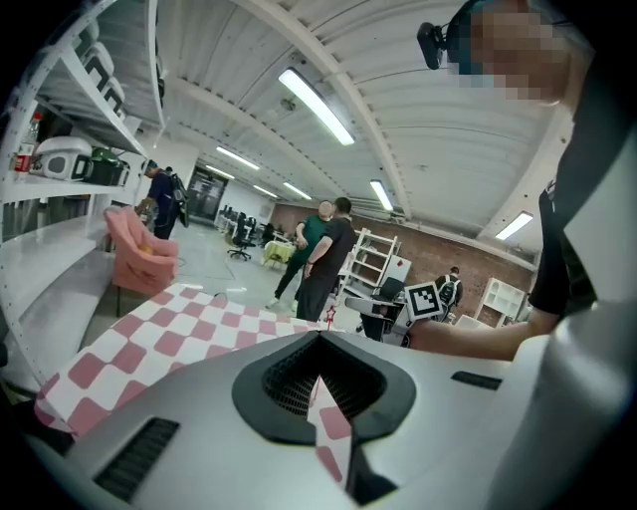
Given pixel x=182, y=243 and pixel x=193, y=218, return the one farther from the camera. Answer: Pixel x=193, y=218
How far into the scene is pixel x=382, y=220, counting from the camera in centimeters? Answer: 447cm
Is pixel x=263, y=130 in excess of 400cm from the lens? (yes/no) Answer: No
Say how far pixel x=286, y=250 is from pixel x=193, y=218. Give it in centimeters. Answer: 396cm
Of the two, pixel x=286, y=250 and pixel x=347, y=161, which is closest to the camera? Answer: Pixel x=347, y=161
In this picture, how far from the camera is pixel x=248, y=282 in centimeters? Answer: 261cm
